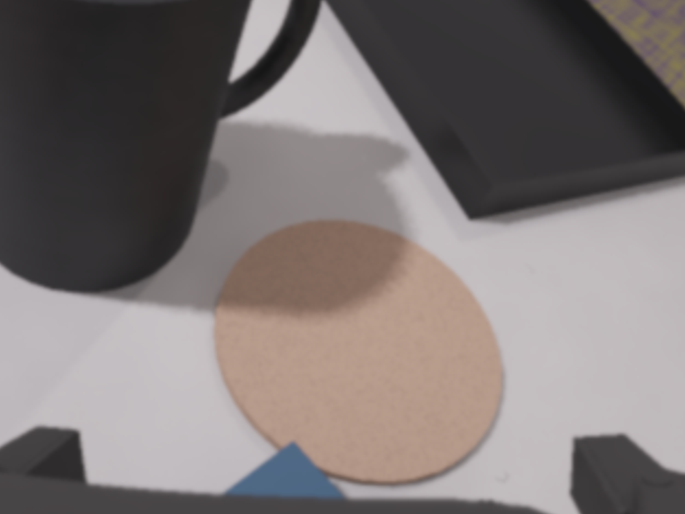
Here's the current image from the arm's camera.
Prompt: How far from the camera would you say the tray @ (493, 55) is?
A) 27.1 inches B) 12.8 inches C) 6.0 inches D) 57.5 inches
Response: B) 12.8 inches

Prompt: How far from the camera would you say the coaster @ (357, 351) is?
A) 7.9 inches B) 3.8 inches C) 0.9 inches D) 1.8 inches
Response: A) 7.9 inches

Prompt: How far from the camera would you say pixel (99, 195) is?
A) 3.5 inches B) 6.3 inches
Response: B) 6.3 inches

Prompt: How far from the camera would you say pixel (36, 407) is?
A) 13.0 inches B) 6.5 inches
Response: B) 6.5 inches

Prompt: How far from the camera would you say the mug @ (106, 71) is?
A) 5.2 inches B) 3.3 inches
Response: A) 5.2 inches

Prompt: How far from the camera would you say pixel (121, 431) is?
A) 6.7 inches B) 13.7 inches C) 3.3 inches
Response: A) 6.7 inches

